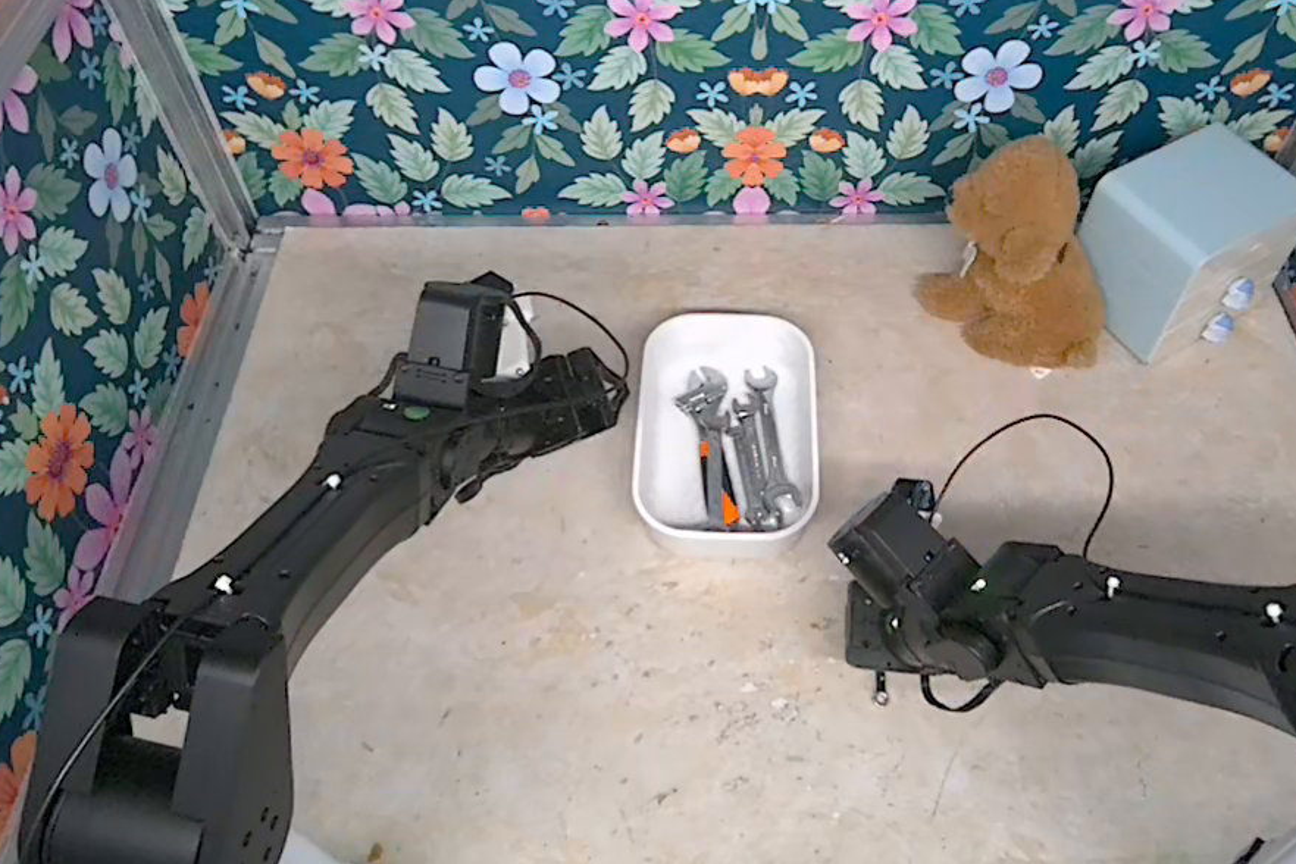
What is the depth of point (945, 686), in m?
0.893
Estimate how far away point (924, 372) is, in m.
1.101
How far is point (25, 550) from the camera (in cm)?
90.6
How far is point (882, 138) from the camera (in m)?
1.188
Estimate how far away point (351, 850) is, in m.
0.818
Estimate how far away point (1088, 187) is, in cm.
105.4
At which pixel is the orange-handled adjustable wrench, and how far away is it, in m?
(703, 394), 1.061 m
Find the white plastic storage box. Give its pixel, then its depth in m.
(666, 438), 1.043 m
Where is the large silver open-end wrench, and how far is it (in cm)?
(778, 498), 98.6 cm
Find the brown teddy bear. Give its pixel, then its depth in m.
(1024, 291), 1.037 m
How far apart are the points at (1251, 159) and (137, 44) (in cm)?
110.0
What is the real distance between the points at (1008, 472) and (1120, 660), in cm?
44.9
